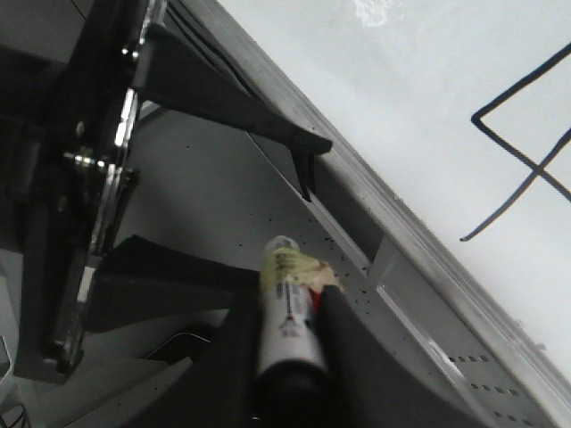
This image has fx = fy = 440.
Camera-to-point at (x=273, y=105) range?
27.8 centimetres
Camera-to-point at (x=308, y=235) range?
113.9 centimetres
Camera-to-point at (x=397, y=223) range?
23.6 centimetres
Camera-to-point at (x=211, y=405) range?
6.6 centimetres
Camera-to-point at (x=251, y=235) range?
115.7 centimetres
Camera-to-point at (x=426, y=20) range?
21.4 centimetres
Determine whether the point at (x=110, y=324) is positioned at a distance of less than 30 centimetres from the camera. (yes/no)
yes
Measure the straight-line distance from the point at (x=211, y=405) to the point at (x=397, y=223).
18.5 centimetres
